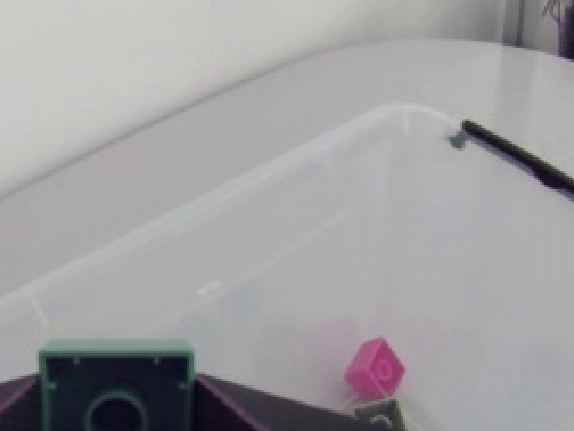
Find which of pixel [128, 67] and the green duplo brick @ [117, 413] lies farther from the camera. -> pixel [128, 67]
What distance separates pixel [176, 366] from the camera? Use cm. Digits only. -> 10
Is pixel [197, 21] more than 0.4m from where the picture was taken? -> yes
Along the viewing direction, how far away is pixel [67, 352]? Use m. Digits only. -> 0.09
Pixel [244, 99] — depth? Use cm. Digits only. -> 66
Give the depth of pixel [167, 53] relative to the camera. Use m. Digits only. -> 0.60
